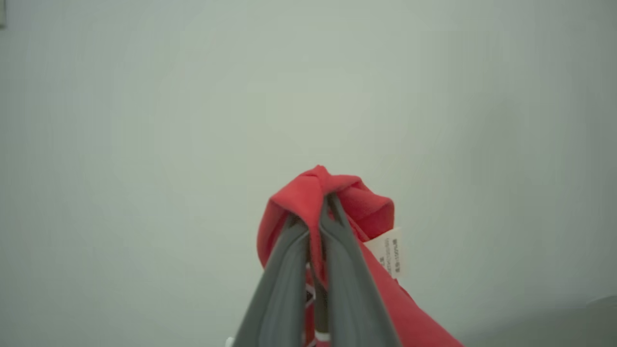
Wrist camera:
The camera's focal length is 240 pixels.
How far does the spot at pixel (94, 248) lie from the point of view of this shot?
The camera is 18.1 inches from the spot at pixel (94, 248).
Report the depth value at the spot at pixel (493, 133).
It's about 21.2 inches away.
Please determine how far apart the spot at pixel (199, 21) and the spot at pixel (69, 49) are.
Somewhere around 10.5 inches.
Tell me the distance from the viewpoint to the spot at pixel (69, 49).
17.6 inches.
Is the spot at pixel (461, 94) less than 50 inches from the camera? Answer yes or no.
Yes
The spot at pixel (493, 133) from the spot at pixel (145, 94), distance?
Close to 29.7 inches.
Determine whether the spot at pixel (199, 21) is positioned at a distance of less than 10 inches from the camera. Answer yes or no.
No
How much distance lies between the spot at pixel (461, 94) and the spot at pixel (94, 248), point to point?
It's about 32.9 inches.
